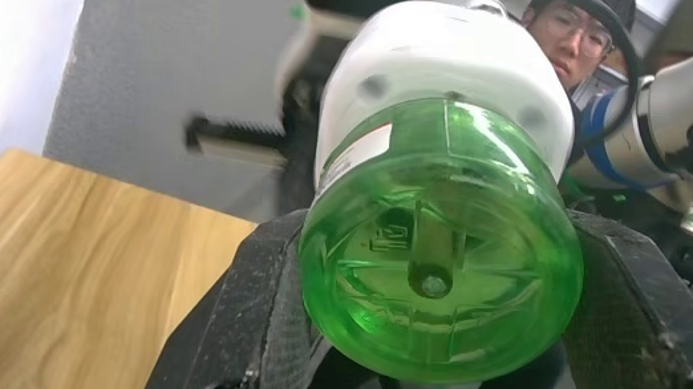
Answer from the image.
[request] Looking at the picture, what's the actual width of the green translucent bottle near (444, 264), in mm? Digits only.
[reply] 40
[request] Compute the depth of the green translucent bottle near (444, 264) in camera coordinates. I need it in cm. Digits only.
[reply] 8.1
